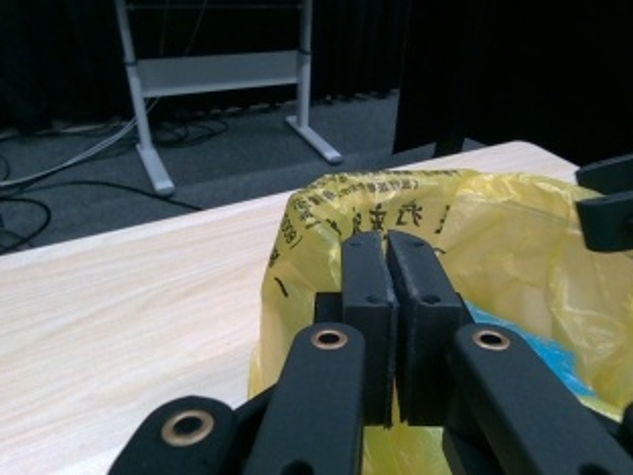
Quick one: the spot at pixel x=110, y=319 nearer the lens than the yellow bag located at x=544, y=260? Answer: Nope
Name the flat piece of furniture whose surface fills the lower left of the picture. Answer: A wooden table
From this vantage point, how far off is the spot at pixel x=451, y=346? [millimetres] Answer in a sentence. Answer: The distance from the camera to the spot at pixel x=451, y=346 is 71 millimeters.
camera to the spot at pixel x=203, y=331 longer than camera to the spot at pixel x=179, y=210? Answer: Nope
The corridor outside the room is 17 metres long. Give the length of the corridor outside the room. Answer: 17 metres
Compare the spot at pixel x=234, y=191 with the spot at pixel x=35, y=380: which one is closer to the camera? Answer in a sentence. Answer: Of the spot at pixel x=234, y=191 and the spot at pixel x=35, y=380, the shallower in depth is the spot at pixel x=35, y=380.
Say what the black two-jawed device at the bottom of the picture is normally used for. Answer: Gripping and picking up objects
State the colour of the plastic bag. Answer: The plastic bag is yellow.
